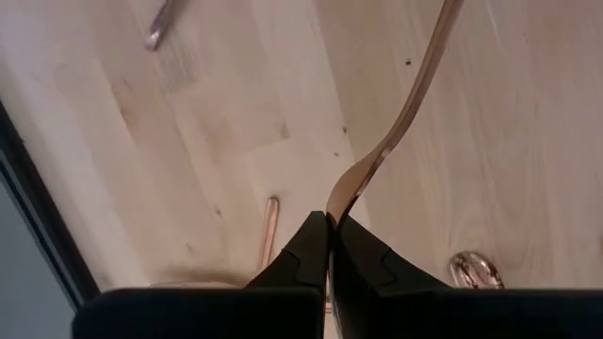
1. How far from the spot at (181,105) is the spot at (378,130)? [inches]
6.6 inches.
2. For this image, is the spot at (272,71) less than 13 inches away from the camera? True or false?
True.
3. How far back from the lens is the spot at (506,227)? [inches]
10.0 inches.
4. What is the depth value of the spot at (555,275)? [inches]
10.2 inches.
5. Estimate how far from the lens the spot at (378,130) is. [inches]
9.7 inches.
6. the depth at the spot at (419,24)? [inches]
8.7 inches.
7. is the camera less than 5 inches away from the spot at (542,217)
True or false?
False.
